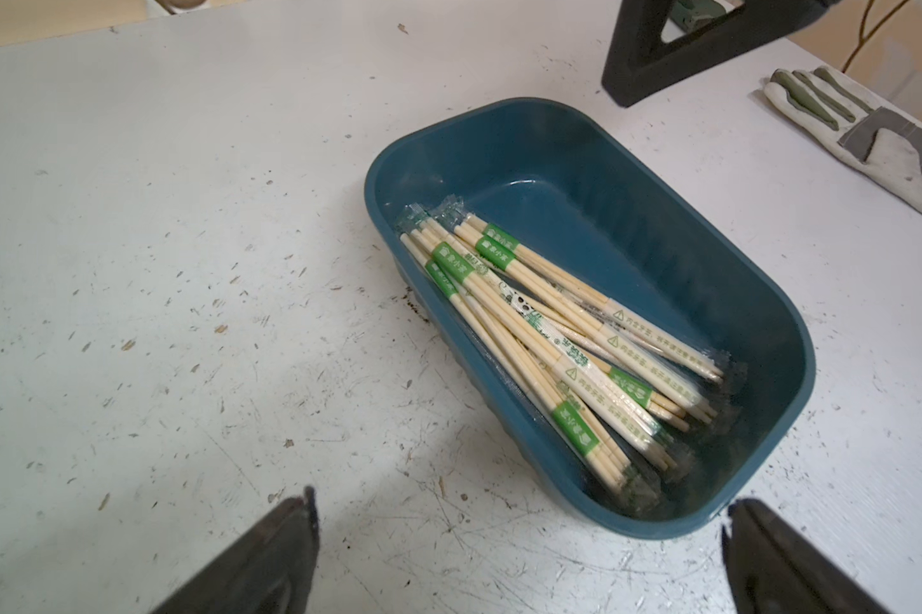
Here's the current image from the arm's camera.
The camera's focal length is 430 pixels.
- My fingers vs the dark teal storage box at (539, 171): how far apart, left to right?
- 0.5 inches to the right
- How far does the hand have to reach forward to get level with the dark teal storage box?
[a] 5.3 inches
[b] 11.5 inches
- b
